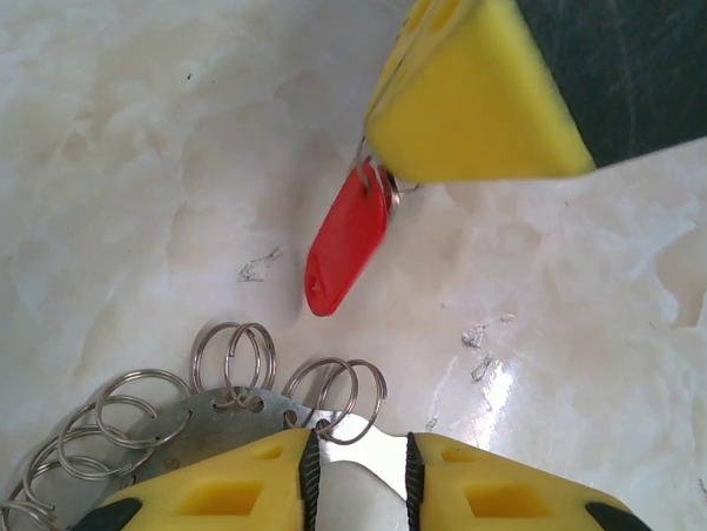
Getting the TCP in line with the key near (348,241) takes 0 centimetres left and 3 centimetres up.
